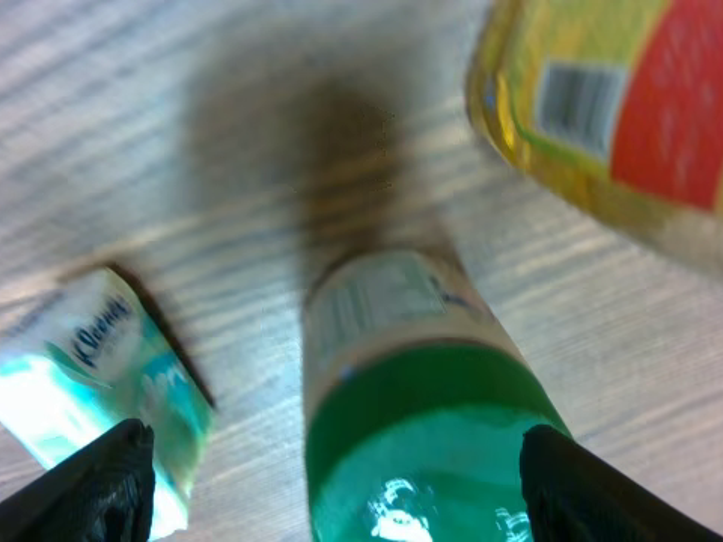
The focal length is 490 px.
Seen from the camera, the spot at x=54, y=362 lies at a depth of 121 mm.
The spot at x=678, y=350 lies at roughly 213 mm from the camera.
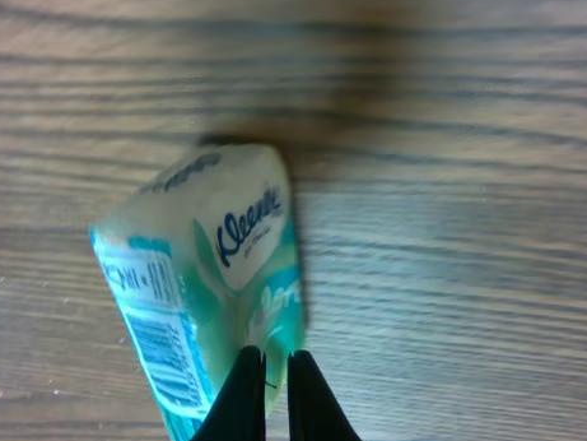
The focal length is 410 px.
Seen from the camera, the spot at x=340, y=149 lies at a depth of 116 mm.
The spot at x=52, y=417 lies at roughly 199 mm from the camera.
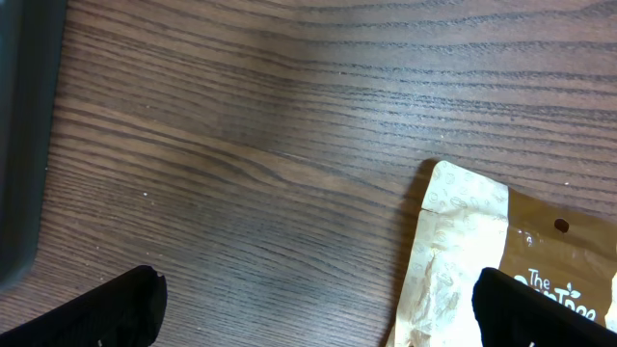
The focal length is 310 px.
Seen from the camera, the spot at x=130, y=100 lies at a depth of 172 mm.
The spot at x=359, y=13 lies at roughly 159 mm from the camera.
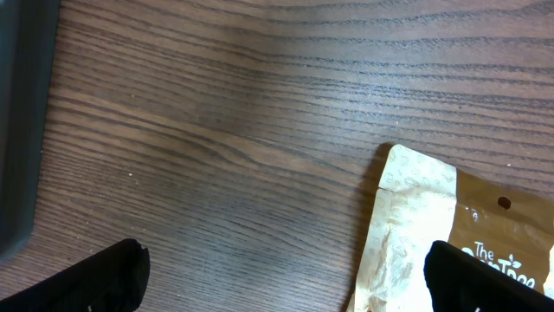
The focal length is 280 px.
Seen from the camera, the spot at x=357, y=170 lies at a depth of 175 mm.
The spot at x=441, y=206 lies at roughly 154 mm from the camera.
